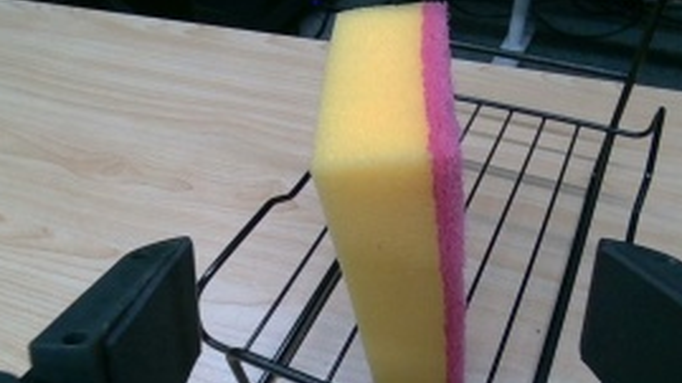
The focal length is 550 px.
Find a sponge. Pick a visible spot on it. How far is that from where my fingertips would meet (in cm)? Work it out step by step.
Where the fingertips would meet: pixel (389, 295), depth ~ 11.2 cm
Sponge: pixel (386, 171), depth ~ 11.4 cm
Ahead = object depth - fingertip depth = 11.4 - 11.2 = 0.2 cm
Right of the fingertips ~ 0.0 cm
Down from the fingertips ~ -2.6 cm
Distance = sqrt(ahead**2 + right**2 + down**2) = sqrt(0.2**2 + 0.0**2 + (-2.6)**2) = 2.6 cm
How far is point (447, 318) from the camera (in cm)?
15.0
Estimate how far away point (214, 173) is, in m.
0.334
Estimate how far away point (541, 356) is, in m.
0.236
